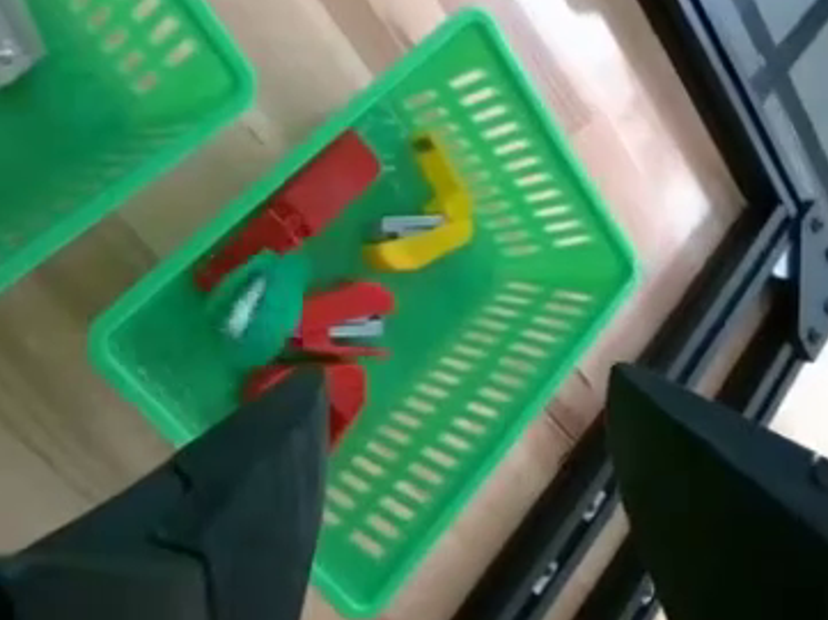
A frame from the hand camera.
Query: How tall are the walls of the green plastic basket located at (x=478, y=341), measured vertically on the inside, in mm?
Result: 53
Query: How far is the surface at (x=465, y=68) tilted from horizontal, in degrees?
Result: 77
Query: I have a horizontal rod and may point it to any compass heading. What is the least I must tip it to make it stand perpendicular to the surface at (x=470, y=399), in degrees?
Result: 14
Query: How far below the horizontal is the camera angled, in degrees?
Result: 57
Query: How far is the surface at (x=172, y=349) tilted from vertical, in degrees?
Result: 89
